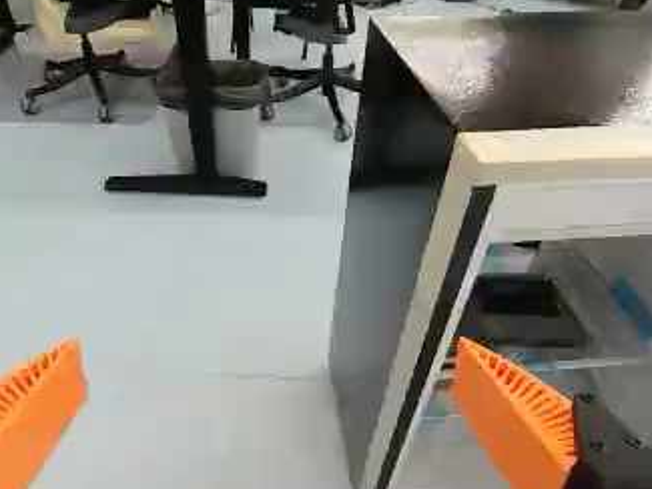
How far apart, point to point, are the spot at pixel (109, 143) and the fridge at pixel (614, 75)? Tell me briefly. Roughly 1.81 metres in a straight line.
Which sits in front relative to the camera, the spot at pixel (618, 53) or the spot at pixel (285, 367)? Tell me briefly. The spot at pixel (618, 53), by the look of it.
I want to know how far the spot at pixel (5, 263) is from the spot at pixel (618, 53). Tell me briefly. Around 1.52 metres.
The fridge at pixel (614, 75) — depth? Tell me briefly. About 0.53 metres from the camera.
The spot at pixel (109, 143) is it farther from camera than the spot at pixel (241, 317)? yes
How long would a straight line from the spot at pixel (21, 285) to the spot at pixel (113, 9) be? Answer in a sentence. I'd say 1.20 metres.
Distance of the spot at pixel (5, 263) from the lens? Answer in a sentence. Its depth is about 1.33 metres.
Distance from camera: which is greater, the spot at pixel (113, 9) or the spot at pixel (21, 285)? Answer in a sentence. The spot at pixel (113, 9) is the more distant one.
